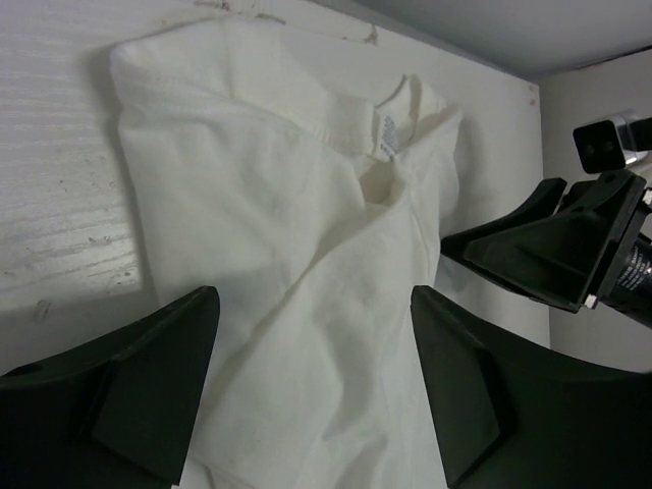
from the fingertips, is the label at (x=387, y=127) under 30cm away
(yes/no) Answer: Yes
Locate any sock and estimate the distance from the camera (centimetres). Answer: Not found
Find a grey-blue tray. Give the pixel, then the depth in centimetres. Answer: No grey-blue tray in this image
